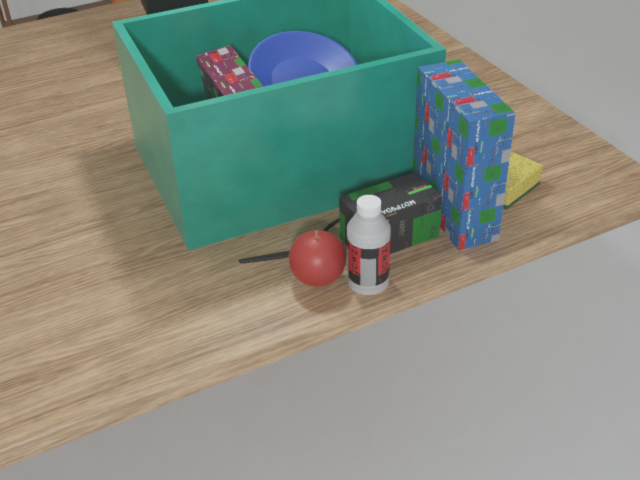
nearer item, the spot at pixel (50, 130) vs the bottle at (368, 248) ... bottle at (368, 248)
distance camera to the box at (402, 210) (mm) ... 1158
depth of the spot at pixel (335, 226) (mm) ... 1249
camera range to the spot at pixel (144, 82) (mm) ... 1164
